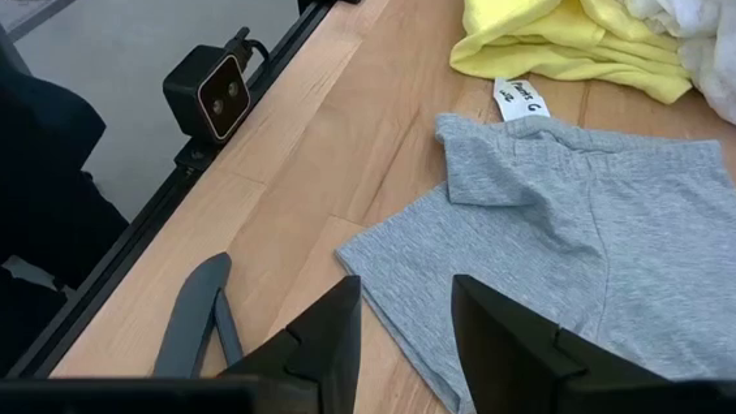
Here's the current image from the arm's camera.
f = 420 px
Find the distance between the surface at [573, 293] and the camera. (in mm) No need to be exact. 240mm
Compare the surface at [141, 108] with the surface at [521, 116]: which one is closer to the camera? The surface at [521, 116]
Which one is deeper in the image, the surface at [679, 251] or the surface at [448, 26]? The surface at [448, 26]
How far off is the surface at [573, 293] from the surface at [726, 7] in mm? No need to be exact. 214mm
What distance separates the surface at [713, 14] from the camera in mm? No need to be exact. 286mm
